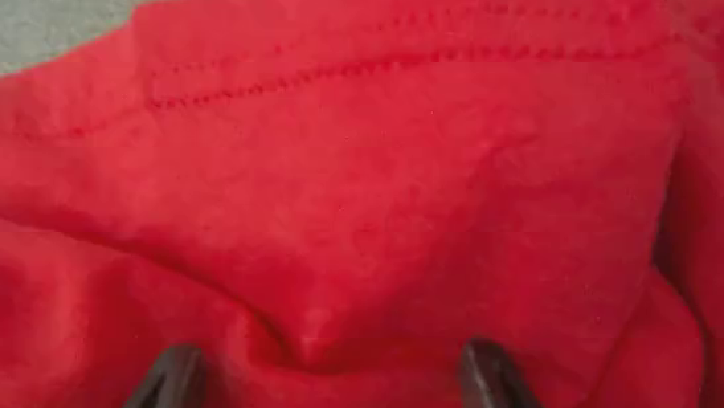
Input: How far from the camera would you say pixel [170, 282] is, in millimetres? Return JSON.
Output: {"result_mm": 106}
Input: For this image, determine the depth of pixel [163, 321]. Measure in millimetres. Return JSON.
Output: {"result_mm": 106}
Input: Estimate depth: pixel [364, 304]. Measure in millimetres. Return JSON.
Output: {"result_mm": 97}
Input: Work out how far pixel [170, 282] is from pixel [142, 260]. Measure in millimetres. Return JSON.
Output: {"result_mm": 6}
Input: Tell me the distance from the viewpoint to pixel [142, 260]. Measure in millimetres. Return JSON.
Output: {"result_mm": 108}
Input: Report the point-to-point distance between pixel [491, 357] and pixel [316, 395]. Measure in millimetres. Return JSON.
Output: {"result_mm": 27}
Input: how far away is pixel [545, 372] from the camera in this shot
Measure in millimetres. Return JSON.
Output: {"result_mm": 100}
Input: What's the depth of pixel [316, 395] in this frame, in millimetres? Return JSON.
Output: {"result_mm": 96}
